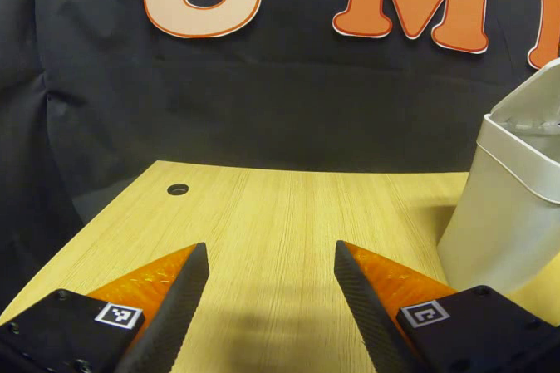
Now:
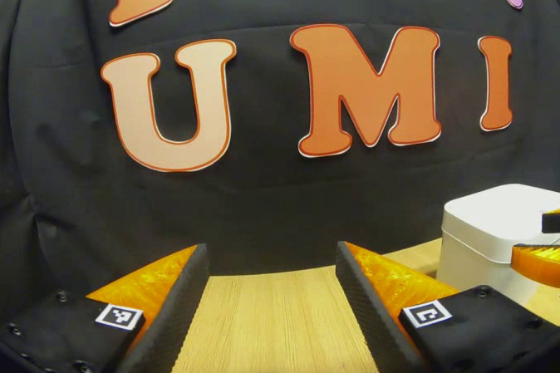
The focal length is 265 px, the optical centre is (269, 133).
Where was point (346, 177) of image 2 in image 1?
[381, 68]
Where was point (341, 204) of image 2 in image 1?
[370, 98]
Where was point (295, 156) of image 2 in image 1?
[327, 31]
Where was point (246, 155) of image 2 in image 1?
[274, 24]
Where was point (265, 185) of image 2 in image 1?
[290, 62]
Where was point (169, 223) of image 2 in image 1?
[183, 97]
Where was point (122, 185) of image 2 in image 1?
[141, 57]
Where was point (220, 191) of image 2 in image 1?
[241, 64]
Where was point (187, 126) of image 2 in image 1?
out of view
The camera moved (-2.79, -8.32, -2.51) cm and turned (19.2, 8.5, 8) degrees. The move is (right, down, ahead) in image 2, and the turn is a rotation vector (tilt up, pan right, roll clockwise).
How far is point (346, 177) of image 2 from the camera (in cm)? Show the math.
Match in image 1: (381, 68)
Lens distortion: too large to triangulate
Estimated depth: about 42.2 cm
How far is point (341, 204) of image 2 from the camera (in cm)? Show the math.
Match in image 1: (370, 98)
Lens distortion: too large to triangulate
Estimated depth: about 42.7 cm
